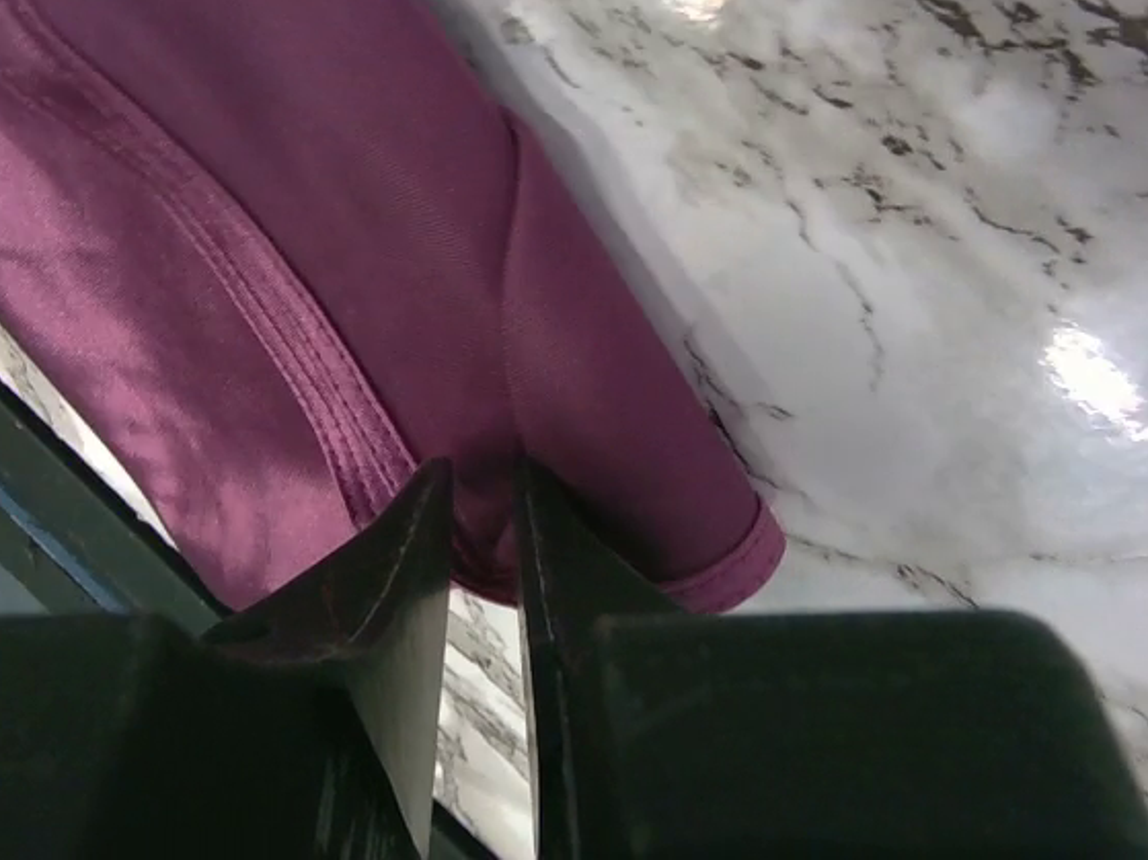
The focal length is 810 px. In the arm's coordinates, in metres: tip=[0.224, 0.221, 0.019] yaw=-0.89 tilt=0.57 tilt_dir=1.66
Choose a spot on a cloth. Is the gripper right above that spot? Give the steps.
Cloth: at (171, 109)
Spot straight below the gripper: (484, 478)
Offset right in the image ≈ -0.062 m
Offset up in the image ≈ 0.060 m
Image right, in the arm's axes = (cos(yaw), sin(yaw)) = (cos(-0.89), sin(-0.89)) = (0.629, -0.777)
Image up, in the arm's axes = (-sin(yaw), cos(yaw)) = (0.777, 0.629)
Move = offset right × image right + offset up × image up = -0.062 × (0.629, -0.777) + 0.060 × (0.777, 0.629) = (0.008, 0.086) m
New position = tip + move = (0.224, 0.221) + (0.008, 0.086) = (0.232, 0.307) m
Length of the move = √(0.008² + 0.086²) = 0.086 m
Lined up (within 0.02 m)? 0.086 ≥ 0.02, so no
